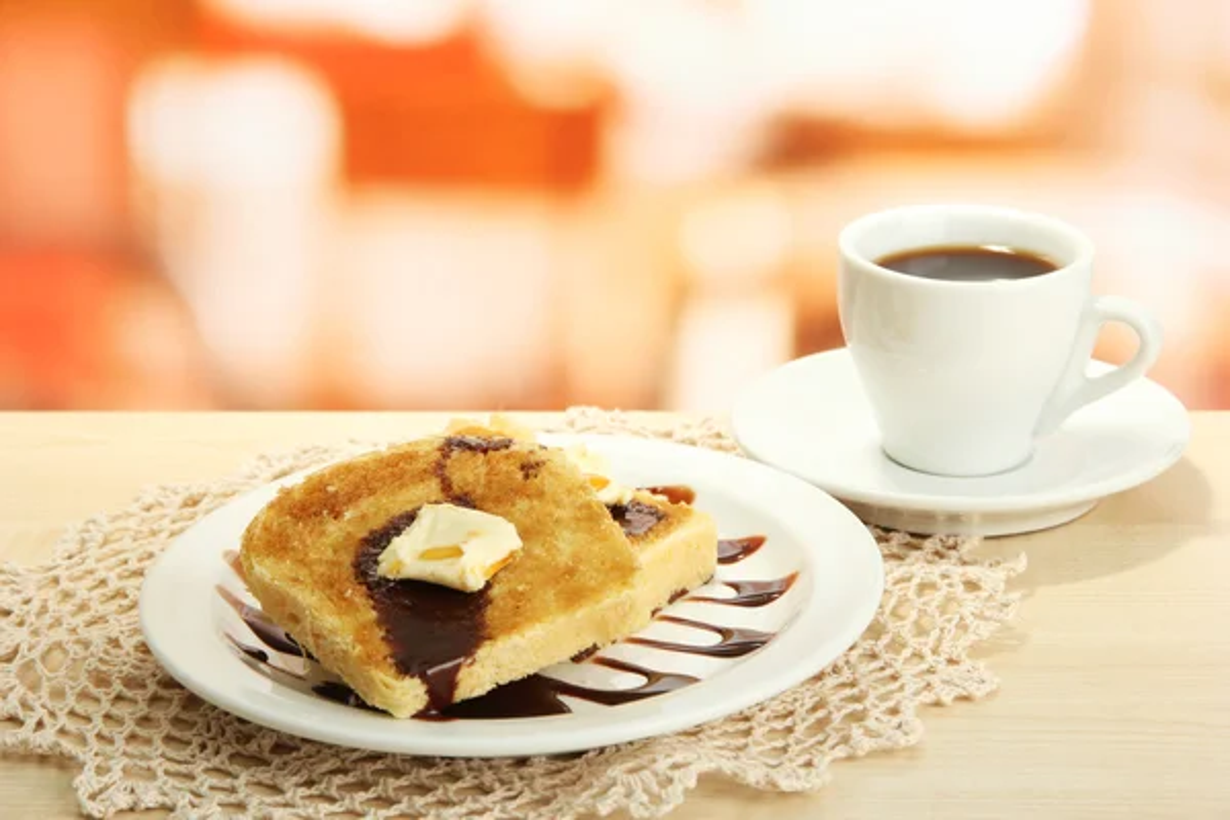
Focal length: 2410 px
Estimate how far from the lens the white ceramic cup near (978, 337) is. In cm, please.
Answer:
72.4
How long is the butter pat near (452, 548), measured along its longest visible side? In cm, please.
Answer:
3.7
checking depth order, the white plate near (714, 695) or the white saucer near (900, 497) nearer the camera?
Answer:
white plate
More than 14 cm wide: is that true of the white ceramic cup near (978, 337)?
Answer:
No.
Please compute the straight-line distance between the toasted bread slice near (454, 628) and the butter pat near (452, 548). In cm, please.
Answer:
2.3
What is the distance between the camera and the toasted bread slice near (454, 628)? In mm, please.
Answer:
606
